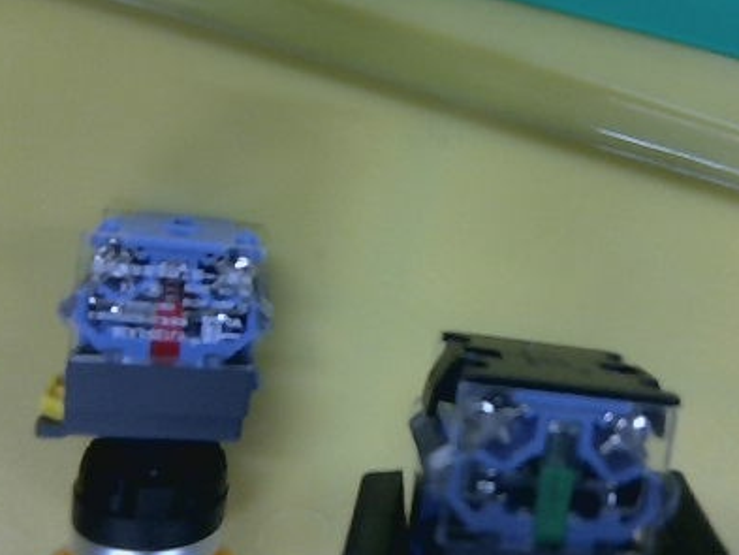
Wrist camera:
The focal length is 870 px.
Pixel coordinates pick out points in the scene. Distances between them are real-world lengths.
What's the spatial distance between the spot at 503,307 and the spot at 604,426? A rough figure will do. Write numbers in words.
Seven centimetres
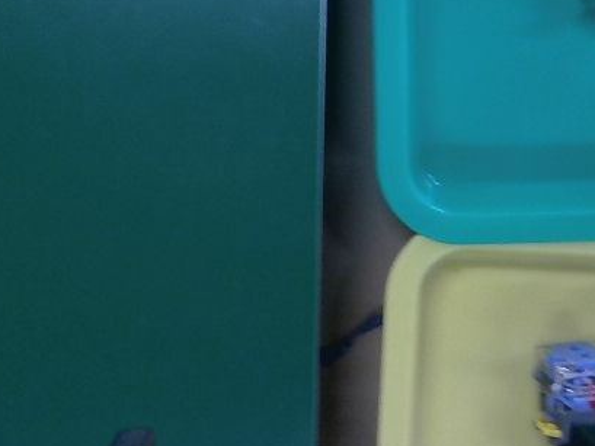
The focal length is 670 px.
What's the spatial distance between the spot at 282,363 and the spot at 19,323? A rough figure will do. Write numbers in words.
Ten centimetres
